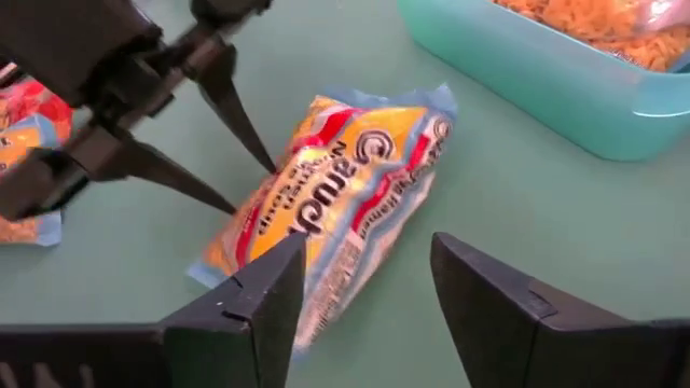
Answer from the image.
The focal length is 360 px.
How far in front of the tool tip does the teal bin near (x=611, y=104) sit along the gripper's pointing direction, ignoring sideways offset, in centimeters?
4.0 centimeters
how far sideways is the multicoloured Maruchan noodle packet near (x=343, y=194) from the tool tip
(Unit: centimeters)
1.1 centimeters left
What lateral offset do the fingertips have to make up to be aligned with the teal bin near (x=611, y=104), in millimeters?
90 millimeters right
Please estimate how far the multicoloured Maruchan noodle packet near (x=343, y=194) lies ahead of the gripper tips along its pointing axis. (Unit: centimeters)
6.0 centimeters
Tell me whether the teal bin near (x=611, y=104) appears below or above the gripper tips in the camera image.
above
